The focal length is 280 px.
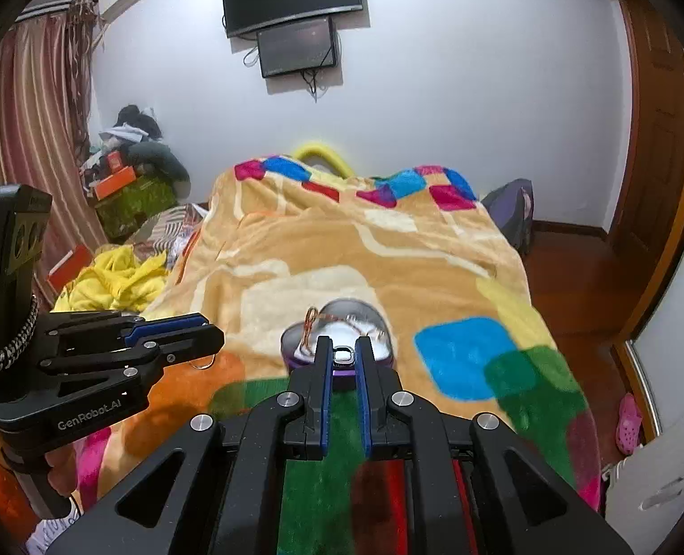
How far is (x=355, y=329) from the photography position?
26.8 centimetres

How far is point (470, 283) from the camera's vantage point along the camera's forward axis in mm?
326

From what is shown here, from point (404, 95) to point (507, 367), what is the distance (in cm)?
140.2

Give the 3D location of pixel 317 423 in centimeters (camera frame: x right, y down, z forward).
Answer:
(-0.7, 4.2, 7.1)

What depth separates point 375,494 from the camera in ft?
0.481

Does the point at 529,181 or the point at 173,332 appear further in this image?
the point at 529,181

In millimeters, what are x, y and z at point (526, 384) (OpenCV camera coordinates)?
(171, 99, 201)

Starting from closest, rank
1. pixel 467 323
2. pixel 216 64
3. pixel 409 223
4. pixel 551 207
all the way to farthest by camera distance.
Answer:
pixel 467 323
pixel 409 223
pixel 216 64
pixel 551 207

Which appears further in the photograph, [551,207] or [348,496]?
[551,207]

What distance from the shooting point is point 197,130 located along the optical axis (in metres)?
1.382

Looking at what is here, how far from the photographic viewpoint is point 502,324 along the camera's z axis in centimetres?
26.5

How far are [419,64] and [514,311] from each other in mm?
1365

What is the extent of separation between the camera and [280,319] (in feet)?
1.038

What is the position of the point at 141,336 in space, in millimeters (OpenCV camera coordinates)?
(-115, 34, 125)

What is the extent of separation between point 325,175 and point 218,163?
1062mm

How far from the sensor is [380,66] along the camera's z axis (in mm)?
1089

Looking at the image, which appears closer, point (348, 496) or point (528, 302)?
point (348, 496)

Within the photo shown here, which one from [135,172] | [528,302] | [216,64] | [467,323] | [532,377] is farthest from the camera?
[135,172]

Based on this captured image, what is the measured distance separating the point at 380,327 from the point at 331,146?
54.29 inches

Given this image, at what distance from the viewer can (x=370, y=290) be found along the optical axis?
0.339m

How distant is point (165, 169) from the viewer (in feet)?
4.664

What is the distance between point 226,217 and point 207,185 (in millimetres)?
1234

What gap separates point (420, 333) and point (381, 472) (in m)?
0.149
